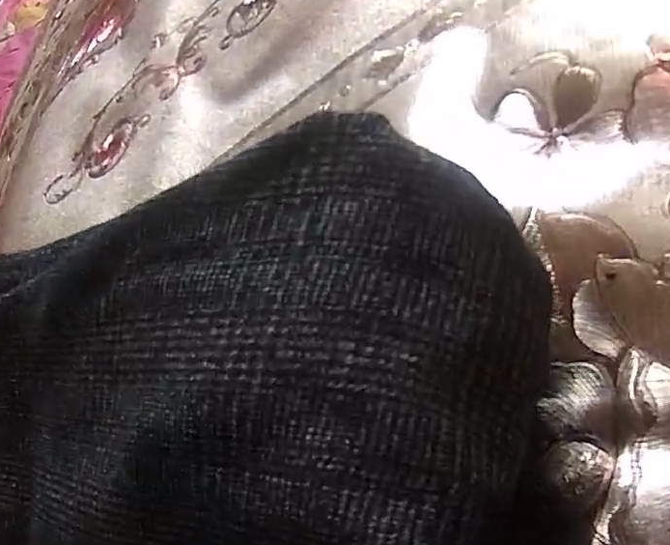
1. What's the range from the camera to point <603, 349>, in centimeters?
16 centimeters
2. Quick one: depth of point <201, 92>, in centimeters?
33 centimeters
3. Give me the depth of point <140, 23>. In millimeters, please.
408 millimeters
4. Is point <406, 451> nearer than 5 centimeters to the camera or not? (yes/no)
no
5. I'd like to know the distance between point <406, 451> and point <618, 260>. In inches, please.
3 inches
